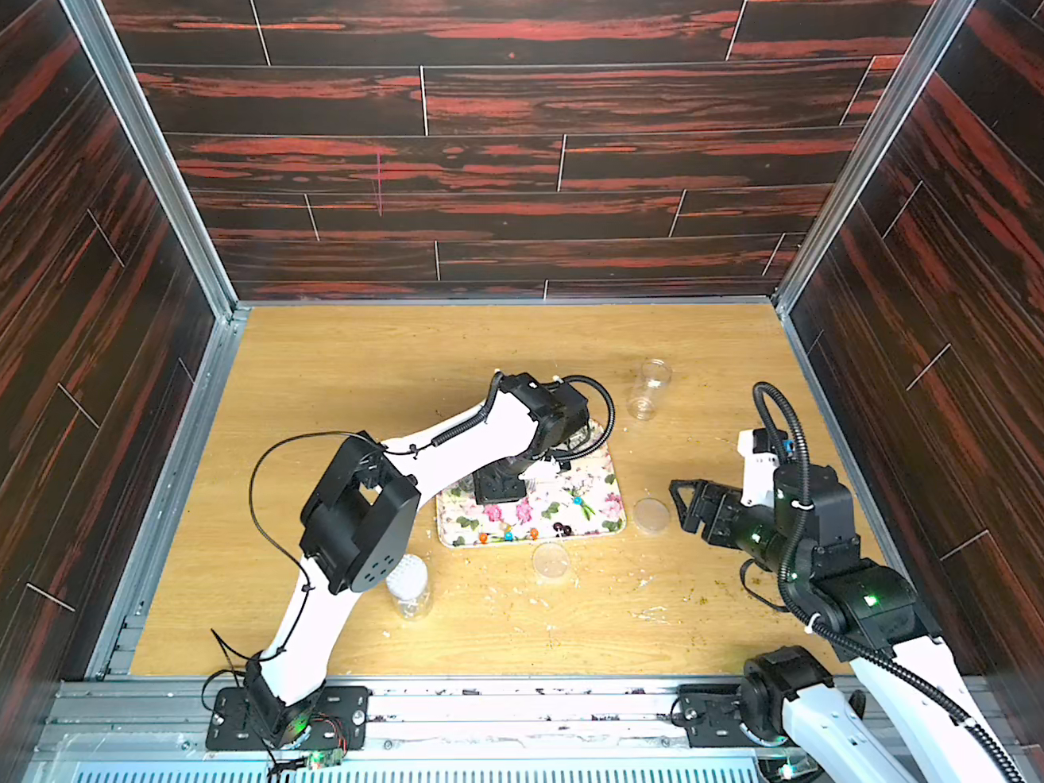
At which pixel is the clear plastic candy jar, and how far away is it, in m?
(652, 376), 0.998 m
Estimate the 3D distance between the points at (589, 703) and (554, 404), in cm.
43.0
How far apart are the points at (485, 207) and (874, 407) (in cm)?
74.7
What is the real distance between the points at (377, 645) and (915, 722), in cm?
61.0
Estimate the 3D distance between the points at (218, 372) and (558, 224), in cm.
71.5
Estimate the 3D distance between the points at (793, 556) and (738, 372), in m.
0.607
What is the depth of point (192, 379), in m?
1.143
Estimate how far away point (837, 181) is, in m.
1.024
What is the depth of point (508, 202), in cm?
104.1
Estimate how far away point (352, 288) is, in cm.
122.6
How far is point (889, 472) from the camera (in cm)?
94.5
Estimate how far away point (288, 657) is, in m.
0.611
